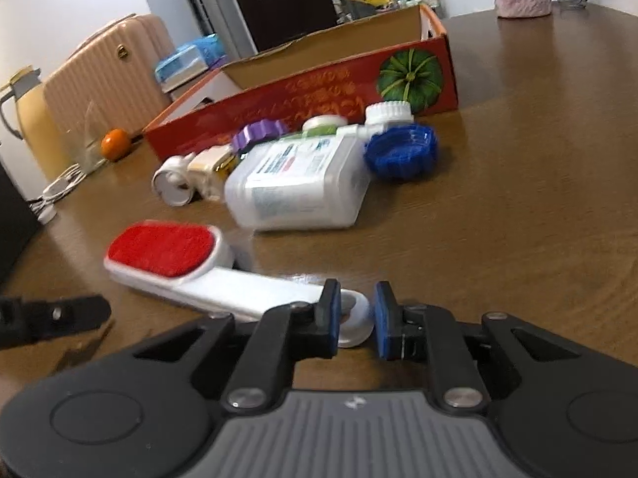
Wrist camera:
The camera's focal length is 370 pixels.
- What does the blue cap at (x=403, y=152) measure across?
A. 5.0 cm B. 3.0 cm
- A.
